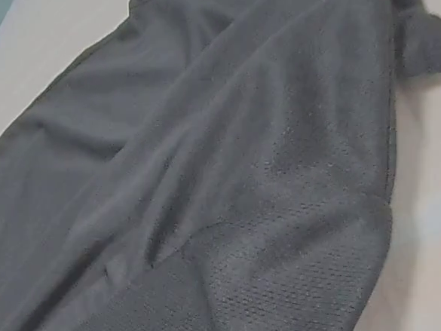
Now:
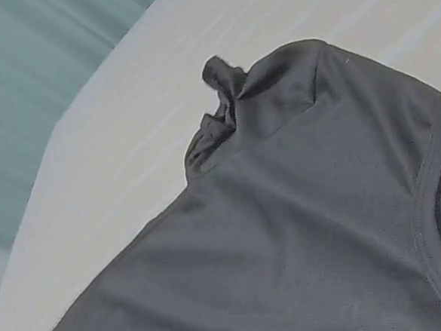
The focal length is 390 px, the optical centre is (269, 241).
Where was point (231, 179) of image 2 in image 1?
[169, 4]
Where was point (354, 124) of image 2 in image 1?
out of view
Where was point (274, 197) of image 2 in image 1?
[204, 17]
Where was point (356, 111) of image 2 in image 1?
out of view
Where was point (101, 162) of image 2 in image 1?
[58, 6]
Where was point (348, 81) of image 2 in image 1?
out of view
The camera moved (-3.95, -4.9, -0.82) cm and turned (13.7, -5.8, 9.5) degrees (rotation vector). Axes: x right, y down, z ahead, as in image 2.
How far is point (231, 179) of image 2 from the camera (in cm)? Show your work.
Match in image 1: (169, 4)
Lens distortion: too large to triangulate
Depth by eye ≈ 31.5 cm
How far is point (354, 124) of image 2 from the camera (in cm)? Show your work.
Match in image 1: out of view, so can't triangulate
Depth by eye ≈ 24.7 cm
